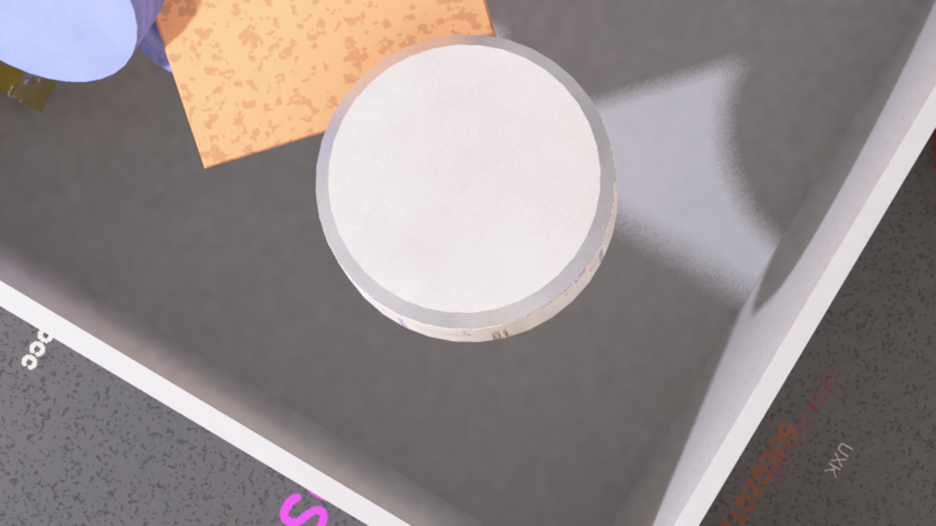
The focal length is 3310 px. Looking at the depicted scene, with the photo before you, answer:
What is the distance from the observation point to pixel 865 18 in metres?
1.118

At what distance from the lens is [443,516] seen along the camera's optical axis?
1.021m

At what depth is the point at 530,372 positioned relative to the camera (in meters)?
1.115

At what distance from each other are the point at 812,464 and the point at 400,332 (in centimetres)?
14.6

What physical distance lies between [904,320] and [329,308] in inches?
7.66

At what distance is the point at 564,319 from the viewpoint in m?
1.116

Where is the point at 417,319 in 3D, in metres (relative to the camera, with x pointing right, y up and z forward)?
(-0.014, -0.016, 0.930)

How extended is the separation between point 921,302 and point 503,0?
0.174 m

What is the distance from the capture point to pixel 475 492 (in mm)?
1115

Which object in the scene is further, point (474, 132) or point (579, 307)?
point (579, 307)

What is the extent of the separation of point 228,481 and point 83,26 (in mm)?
219

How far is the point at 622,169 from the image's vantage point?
3.664 feet

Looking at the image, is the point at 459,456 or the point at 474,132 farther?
the point at 459,456

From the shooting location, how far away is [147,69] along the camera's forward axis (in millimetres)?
1117

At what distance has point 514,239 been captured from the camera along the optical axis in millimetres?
928

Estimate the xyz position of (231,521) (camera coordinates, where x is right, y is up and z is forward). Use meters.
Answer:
(-0.080, -0.087, 1.117)
